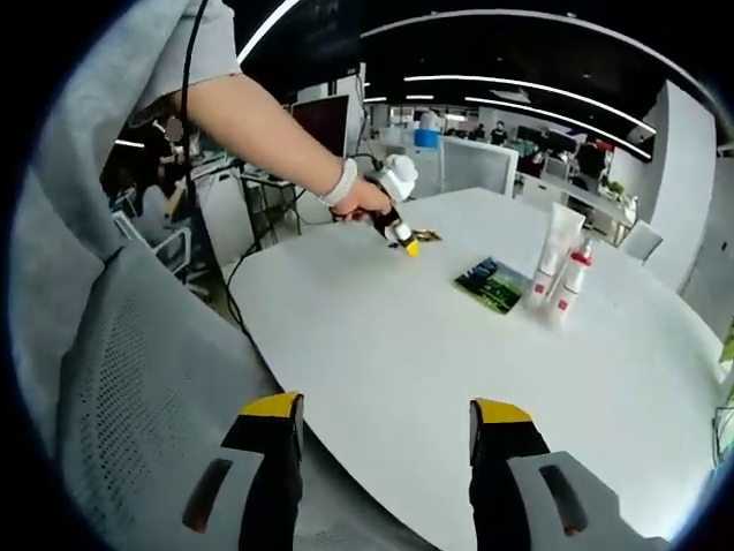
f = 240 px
### How far apart, point to point, are the surface at (175, 293) and the surface at (570, 398) in centimetres? Roughly is fine. Answer in JSON.
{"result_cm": 52}

### In this picture, how far from the camera is the surface at (542, 194) in centimetres? Roughly is fine. Answer in JSON.
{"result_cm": 176}

### In this picture, how far from the camera is the surface at (530, 211) in centimetres? Roughly is fine. Answer in JSON.
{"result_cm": 82}

### Distance from the surface at (530, 211) to the surface at (312, 266) in centimetres? Roughly is fine. Answer in JSON.
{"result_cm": 89}

### Which one is closer to the lens, the surface at (579, 297) or the surface at (570, 398), in this image? Answer in JSON.
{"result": "surface at (570, 398)"}

### distance camera the surface at (521, 363)
Use centimetres. Roughly is fine. Answer in JSON.
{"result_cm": 27}

### Nearer to camera: the surface at (175, 293), or the surface at (312, 266)? Answer in JSON.
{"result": "surface at (175, 293)"}

### what's the real distance the surface at (579, 297) to the surface at (521, 363)
Use centimetres. Roughly is fine. Answer in JSON.
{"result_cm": 27}

